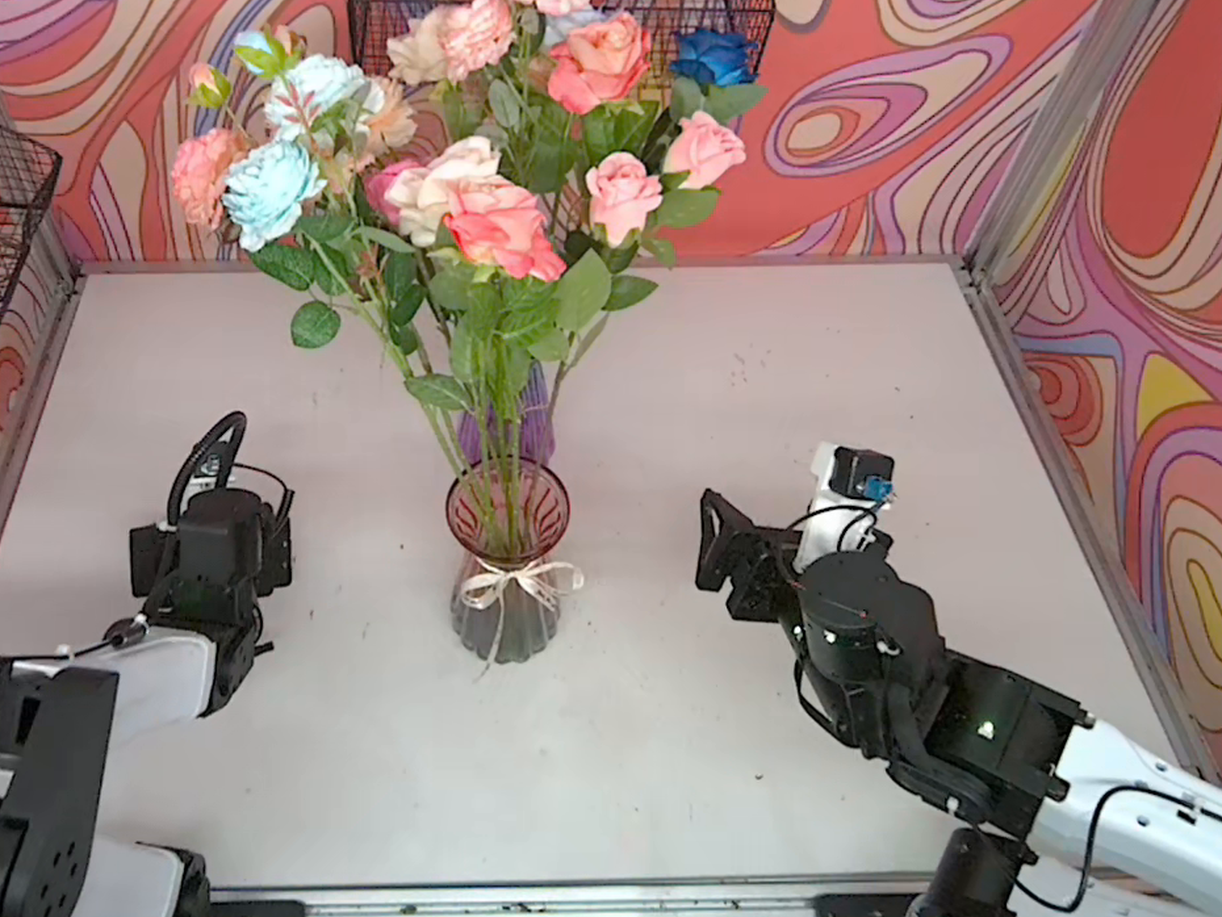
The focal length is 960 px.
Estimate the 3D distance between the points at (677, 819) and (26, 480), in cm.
73.4
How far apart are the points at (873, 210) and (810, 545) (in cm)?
73.2
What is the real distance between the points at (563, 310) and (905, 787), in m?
0.372
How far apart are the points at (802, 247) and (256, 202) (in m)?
0.875
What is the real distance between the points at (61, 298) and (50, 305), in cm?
1.9
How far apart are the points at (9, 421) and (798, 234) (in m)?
1.011
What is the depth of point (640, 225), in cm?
69.2
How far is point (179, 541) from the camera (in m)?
0.724
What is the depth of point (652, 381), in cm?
111.3
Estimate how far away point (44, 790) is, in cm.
44.6
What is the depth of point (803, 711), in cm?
64.0
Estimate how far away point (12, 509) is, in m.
1.007
